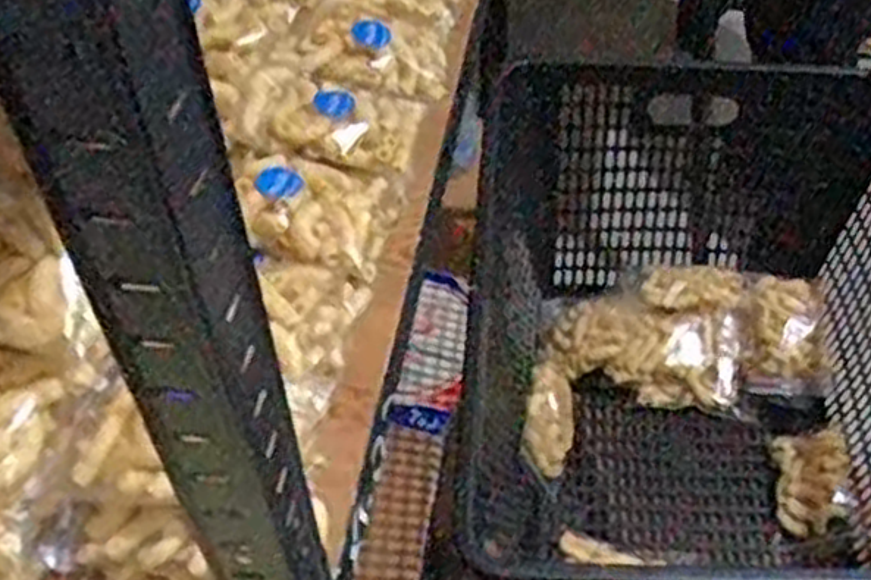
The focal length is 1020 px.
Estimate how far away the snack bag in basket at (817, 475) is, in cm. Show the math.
Endpoints: (812, 431), (812, 538)
Real span ≈ 10.7 cm
Span in the image = 538 - 431 = 107 px
Distance from the camera = focal length * real span / span in the image = 1020 * 10.7 / 107 = 102.0 cm
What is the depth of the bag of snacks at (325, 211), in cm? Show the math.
Endpoints: (233, 175), (392, 217)
Real span ≈ 11.0 cm
Span in the image = sqrt((392 - 233)^2 + (217 - 175)^2) = 164 px
Distance from the camera = focal length * real span / span in the image = 1020 * 11.0 / 164 = 68.4 cm
